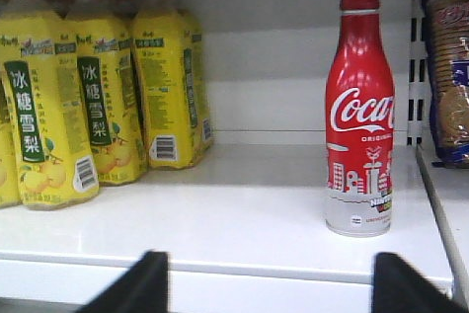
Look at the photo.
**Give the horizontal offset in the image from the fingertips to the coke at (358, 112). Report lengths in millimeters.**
From here, 64 mm to the right.

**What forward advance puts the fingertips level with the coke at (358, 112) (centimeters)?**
Roughly 23.9 cm.

